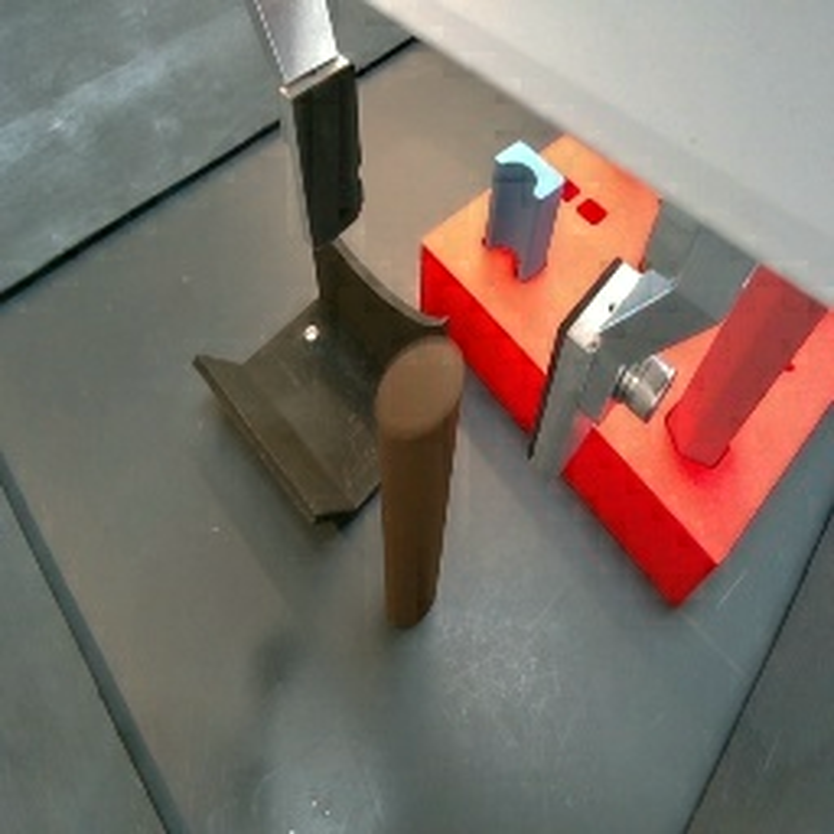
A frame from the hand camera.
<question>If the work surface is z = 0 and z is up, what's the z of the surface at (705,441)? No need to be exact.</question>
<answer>It's 6 centimetres up.</answer>
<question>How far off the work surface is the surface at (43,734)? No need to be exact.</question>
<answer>Its height is 3 centimetres.</answer>
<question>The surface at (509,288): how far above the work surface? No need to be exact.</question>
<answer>Its height is 5 centimetres.</answer>
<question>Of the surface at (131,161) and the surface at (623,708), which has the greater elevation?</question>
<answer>The surface at (131,161) is higher.</answer>
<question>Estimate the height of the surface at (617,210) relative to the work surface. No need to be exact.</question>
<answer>It's 5 centimetres up.</answer>
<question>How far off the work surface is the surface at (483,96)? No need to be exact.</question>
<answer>Its height is 0 centimetres.</answer>
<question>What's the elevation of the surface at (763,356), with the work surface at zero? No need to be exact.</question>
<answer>It's 12 centimetres up.</answer>
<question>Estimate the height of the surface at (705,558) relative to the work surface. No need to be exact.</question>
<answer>Its height is 5 centimetres.</answer>
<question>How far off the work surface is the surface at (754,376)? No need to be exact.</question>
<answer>Its height is 11 centimetres.</answer>
